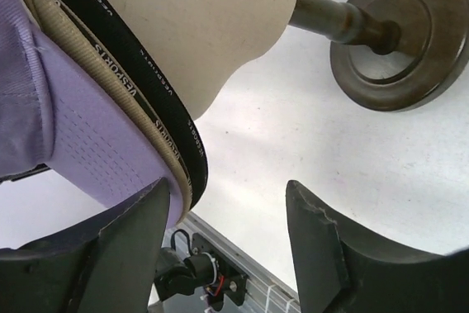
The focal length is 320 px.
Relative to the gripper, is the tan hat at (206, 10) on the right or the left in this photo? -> left
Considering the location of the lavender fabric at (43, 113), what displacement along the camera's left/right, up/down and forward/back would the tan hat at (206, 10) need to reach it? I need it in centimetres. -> left 7.1 centimeters / down 5.2 centimeters / back 1.5 centimeters
